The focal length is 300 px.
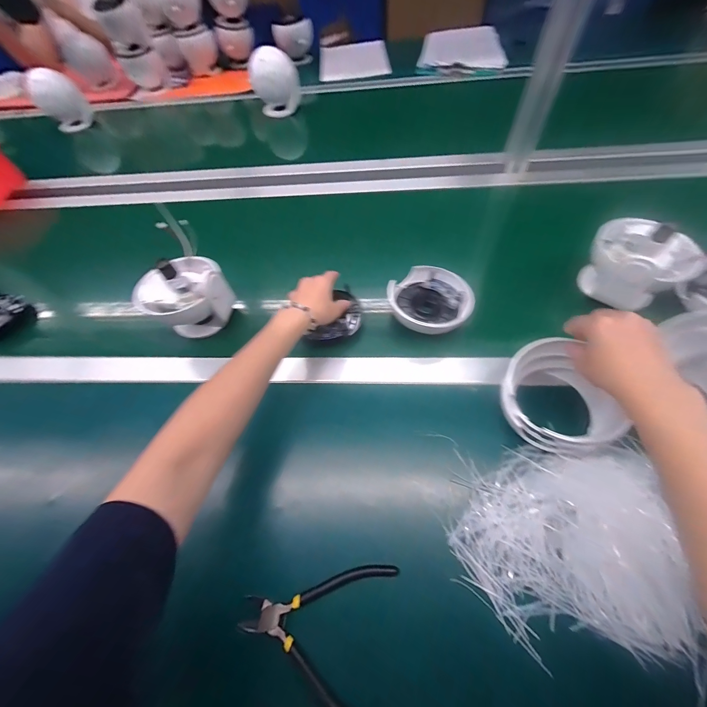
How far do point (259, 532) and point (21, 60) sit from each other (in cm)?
172.4

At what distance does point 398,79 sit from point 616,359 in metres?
1.02

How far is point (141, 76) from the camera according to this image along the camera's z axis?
0.93 meters

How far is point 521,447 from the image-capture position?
35.9 centimetres

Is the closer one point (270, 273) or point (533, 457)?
point (533, 457)

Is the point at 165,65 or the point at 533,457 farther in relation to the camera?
the point at 165,65

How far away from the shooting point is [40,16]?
863 mm

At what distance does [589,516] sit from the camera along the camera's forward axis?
1.038ft

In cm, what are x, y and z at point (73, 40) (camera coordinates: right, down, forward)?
(-88.1, -98.4, 95.7)

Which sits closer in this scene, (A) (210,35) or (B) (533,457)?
(B) (533,457)

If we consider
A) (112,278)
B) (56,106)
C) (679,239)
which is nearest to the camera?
(679,239)

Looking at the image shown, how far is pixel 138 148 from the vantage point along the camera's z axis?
3.608 feet

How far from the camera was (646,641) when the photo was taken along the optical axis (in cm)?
27.2

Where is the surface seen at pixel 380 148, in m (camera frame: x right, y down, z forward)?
(0.087, -0.672, 0.995)

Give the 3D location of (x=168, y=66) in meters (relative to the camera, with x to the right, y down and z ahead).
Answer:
(-0.580, -0.902, 0.955)

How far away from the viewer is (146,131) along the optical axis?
1.07 m

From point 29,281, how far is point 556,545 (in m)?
1.43

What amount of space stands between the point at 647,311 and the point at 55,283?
153.8 cm

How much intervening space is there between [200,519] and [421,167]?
30.82 inches

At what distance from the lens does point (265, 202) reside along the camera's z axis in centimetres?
79.7

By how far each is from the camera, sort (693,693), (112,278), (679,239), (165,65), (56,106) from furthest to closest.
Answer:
(112,278) → (165,65) → (56,106) → (679,239) → (693,693)

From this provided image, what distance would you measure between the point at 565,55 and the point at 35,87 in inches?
48.58

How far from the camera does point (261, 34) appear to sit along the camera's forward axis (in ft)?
5.00
